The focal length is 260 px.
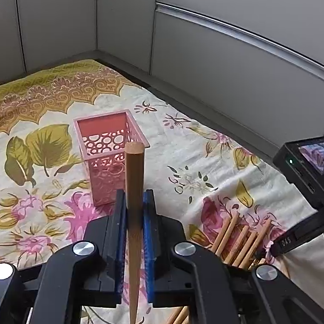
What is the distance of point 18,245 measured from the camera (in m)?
0.287

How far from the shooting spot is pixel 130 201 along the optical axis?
0.111 m

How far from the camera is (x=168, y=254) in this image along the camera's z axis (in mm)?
85

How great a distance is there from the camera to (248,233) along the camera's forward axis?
13.58 inches

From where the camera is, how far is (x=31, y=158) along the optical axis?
0.389m

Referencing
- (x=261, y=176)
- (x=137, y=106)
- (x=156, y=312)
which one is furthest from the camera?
(x=137, y=106)

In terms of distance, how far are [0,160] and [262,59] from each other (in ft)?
2.422

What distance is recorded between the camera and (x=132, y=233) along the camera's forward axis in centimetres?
11.6

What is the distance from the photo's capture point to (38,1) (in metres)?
0.833

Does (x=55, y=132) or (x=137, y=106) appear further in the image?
(x=137, y=106)

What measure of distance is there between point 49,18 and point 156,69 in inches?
20.63

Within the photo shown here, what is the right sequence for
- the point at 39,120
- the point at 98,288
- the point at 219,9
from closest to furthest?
the point at 98,288
the point at 39,120
the point at 219,9

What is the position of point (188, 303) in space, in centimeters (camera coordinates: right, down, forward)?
(0.9, 4.4, 7.3)

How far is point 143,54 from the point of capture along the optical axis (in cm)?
104.7

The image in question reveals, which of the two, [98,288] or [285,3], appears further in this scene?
[285,3]

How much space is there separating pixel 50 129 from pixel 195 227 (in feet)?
0.995

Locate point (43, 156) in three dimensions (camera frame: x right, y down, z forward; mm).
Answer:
(-192, -6, 395)

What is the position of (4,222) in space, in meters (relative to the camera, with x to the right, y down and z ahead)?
(-0.210, 0.088, 0.302)

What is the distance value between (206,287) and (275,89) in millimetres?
796

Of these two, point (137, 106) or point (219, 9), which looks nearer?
point (137, 106)

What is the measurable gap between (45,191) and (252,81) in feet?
2.289

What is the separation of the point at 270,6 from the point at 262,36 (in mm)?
101

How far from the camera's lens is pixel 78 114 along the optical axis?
18.94 inches
